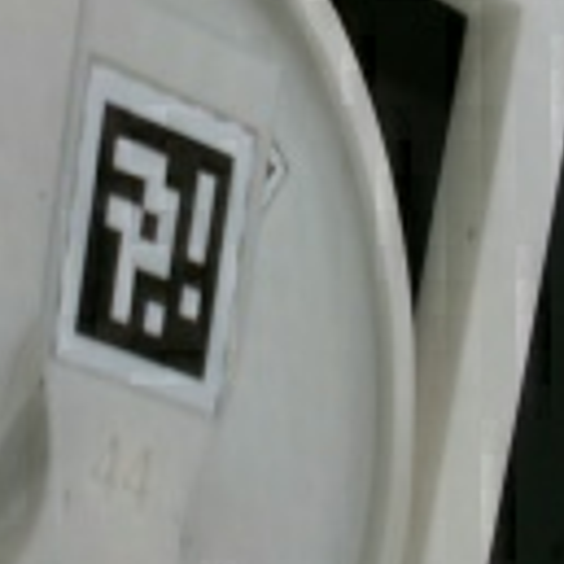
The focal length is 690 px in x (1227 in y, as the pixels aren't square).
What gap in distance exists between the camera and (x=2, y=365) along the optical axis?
0.199m

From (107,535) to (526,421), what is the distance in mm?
185

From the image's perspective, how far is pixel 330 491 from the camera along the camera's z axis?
229mm

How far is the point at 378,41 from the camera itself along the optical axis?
22.4 centimetres

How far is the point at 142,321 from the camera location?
101 mm

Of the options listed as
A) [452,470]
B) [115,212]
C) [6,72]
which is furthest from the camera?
[452,470]

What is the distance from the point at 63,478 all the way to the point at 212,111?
38 millimetres

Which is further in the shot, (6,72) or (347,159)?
(347,159)

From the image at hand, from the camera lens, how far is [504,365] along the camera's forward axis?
0.700 feet

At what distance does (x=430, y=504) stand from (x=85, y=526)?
13.5cm

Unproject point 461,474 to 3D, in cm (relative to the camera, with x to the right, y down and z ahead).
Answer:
(5.3, 3.2, 21.3)

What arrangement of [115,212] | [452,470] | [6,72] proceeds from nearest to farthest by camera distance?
[115,212] → [6,72] → [452,470]

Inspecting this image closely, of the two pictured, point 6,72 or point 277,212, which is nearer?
point 6,72

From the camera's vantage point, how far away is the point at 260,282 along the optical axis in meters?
0.218

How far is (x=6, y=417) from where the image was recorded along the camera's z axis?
201mm

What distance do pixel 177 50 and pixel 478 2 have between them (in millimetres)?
141

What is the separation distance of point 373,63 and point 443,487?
77 millimetres

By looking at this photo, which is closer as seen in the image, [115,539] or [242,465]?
[115,539]

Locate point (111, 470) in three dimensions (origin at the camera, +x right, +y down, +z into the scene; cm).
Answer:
(-2.5, 1.6, 10.1)

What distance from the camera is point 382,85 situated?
0.225m

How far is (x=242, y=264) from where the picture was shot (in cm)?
10.5

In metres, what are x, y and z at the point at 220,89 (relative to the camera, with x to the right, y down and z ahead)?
(-0.009, -0.016, 0.102)

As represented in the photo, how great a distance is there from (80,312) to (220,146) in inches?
0.98
